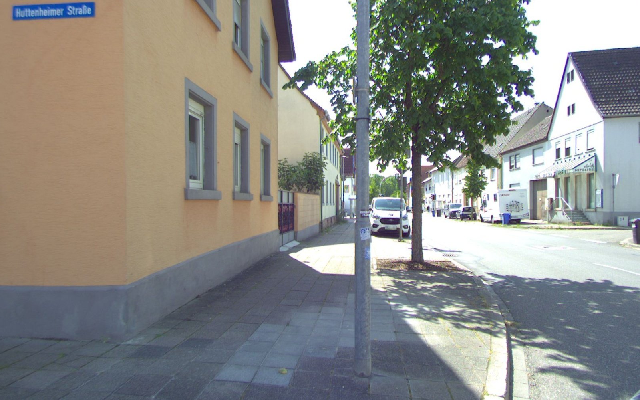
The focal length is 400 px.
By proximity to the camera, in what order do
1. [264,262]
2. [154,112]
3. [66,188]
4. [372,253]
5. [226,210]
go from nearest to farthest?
[66,188], [154,112], [226,210], [264,262], [372,253]

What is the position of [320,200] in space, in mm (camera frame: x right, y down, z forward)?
(49, 58, 22126)

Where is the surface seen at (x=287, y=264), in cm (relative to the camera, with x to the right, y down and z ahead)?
(-72, 140, 891)

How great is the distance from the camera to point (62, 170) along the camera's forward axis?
408cm

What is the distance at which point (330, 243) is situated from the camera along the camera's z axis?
14636 millimetres

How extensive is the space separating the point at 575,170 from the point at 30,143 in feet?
110

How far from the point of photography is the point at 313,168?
788 inches

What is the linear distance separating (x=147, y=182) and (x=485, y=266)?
27.8 ft

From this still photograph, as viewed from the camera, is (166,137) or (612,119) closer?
(166,137)

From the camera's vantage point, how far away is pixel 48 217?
408 cm

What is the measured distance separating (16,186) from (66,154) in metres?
0.62

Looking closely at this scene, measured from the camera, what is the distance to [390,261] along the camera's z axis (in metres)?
9.48

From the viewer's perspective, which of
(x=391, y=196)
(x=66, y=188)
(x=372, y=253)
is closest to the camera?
(x=66, y=188)

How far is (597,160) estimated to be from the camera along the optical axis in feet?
86.1

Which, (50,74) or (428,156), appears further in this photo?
(428,156)

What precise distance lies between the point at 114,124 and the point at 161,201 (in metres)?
1.09

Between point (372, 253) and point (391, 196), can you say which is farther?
point (391, 196)

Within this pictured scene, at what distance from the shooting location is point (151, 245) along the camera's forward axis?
4540 millimetres

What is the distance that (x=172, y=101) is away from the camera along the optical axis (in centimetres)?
515

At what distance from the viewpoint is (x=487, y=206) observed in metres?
35.7

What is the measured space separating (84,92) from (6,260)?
1.84 m

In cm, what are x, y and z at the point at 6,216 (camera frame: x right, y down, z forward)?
(-321, 16, 410)

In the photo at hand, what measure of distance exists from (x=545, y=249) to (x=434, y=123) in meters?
7.17
